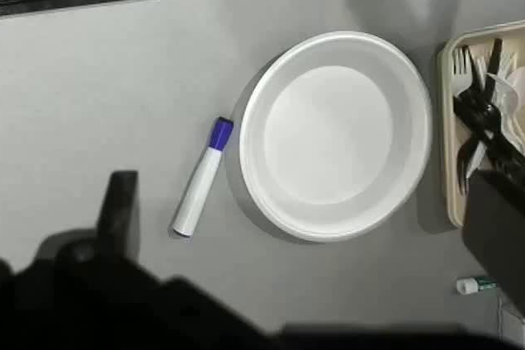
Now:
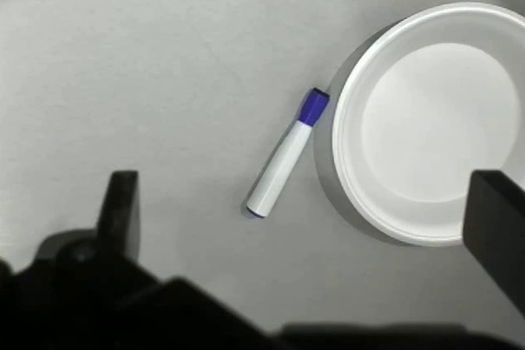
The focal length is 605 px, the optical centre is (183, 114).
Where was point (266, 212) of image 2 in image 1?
[190, 231]
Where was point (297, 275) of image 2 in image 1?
[224, 284]
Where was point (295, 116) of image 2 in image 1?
[206, 143]
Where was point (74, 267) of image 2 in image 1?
on the gripper
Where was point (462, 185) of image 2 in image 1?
[354, 185]
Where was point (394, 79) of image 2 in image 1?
[285, 101]
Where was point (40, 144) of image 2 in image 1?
out of view
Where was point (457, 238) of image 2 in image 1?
[355, 232]
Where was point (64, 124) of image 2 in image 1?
out of view
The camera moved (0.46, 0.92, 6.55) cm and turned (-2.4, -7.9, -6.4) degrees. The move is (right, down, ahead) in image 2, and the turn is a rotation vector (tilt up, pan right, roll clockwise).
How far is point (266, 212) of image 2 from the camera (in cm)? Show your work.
Same point in image 1: (190, 231)
Lens distortion: small
Without the rotation = (190, 231) rotated by (2.4, 7.9, 6.4) degrees = (262, 211)
Parallax in x = 262 − 266 = -4 px, too small to triangulate
Estimated depth ≈ 56.2 cm
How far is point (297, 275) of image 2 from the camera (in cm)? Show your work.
Same point in image 1: (224, 284)
Lens distortion: small
Without the rotation = (224, 284) rotated by (2.4, 7.9, 6.4) degrees = (290, 268)
Parallax in x = 290 − 297 = -7 px, too small to triangulate
Estimated depth ≈ 59.6 cm
